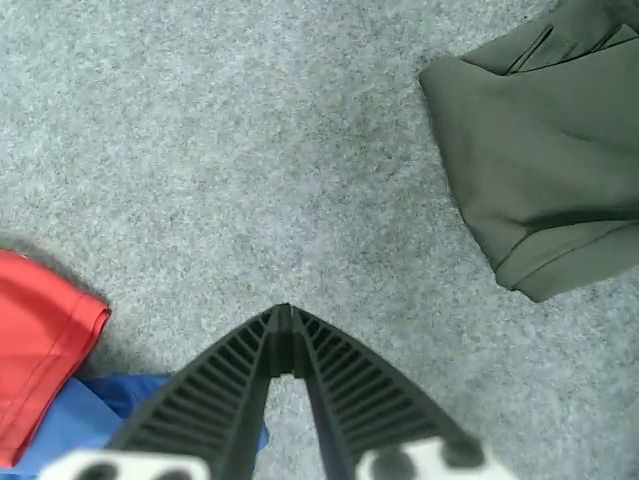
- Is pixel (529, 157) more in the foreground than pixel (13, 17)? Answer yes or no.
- yes
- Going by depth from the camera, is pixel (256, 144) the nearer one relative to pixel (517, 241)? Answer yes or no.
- no
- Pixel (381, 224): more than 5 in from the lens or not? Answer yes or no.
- yes
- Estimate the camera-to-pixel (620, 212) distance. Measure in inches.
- The z-distance from the camera to pixel (620, 212) is 10.4 in.
